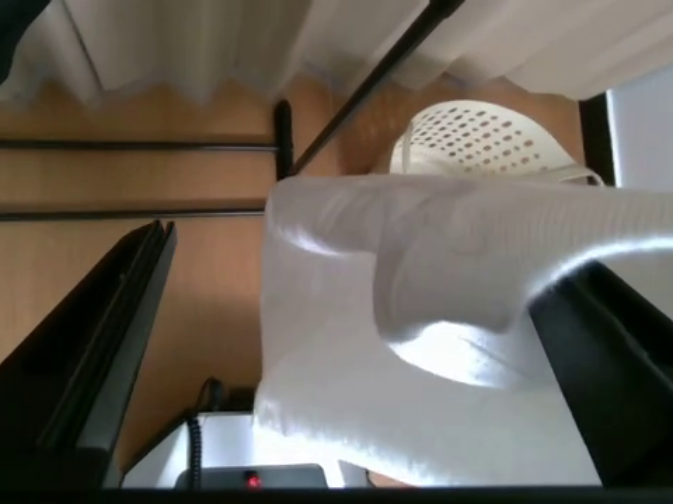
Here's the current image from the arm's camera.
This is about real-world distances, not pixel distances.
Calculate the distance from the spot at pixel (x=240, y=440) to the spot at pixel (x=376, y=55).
88.6 cm

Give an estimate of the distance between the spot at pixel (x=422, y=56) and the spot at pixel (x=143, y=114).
68.9 cm

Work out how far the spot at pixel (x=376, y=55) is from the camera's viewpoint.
104.7 cm

